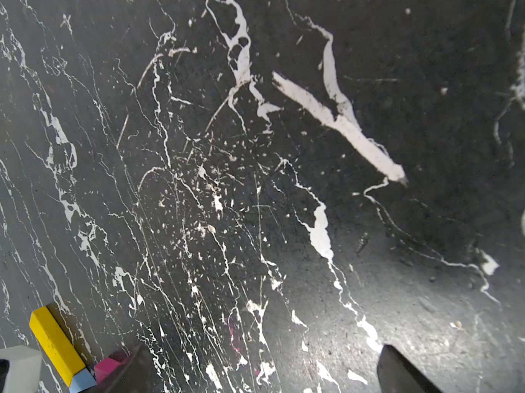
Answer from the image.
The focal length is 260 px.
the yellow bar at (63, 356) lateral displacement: 230 mm to the left
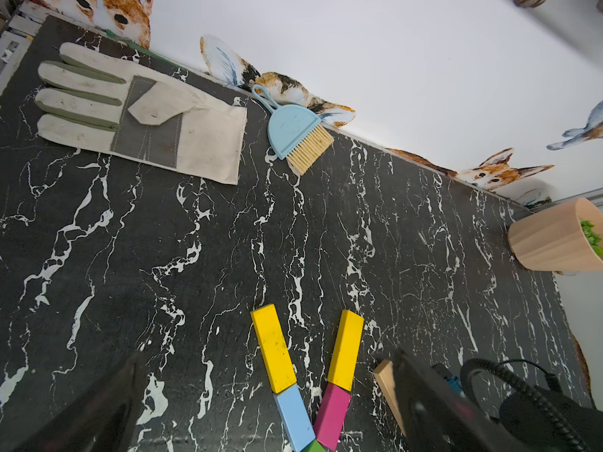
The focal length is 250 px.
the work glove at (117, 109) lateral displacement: 197 mm to the left
